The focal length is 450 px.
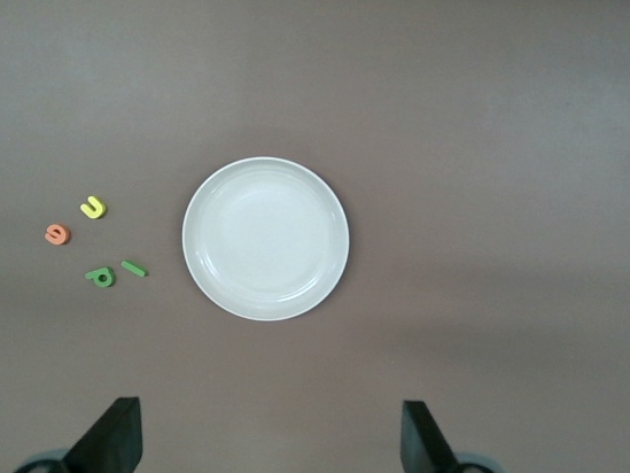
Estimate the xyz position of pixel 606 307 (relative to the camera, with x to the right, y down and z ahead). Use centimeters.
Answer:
(36.7, 8.9, 56.1)

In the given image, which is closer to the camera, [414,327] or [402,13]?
[402,13]

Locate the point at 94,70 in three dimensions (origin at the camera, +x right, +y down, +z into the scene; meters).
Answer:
(-0.259, -0.195, 0.518)

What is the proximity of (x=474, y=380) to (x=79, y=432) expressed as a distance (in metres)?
0.548

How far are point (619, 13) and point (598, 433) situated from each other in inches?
20.45

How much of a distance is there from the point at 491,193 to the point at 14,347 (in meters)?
0.653

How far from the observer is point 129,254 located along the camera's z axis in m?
0.558

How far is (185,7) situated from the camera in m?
0.506

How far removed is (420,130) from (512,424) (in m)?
0.406

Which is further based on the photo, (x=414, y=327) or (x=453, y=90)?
(x=414, y=327)

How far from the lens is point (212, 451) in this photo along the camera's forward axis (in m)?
0.607

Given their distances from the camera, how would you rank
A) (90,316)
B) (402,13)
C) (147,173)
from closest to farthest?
(402,13)
(147,173)
(90,316)

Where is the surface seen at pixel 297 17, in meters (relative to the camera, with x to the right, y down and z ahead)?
(-0.020, -0.247, 0.506)

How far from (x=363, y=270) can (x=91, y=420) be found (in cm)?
43.3

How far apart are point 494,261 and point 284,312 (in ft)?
0.879

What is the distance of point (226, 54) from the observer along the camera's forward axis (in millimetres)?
514

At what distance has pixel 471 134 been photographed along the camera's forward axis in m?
0.527

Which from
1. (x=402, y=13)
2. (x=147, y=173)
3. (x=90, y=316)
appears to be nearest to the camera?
(x=402, y=13)

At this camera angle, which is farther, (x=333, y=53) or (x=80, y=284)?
(x=80, y=284)

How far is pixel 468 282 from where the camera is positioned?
0.558 metres

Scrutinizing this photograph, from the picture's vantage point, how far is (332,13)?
505 mm

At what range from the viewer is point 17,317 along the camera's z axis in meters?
0.576

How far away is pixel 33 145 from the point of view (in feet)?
1.754
